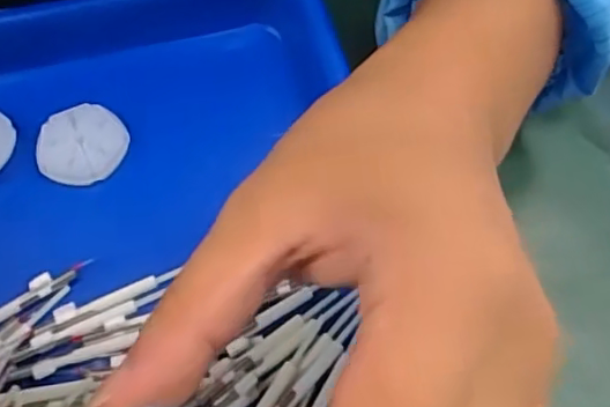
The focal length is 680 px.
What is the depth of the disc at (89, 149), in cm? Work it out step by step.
Edge pixels: (36, 144), (129, 144)
Actual size ~ 4.1 cm
Size in pixels = 129 - 36 = 93 px
Depth = focal length * actual size / size in pixels = 680 * 4.1 / 93 = 30.0 cm
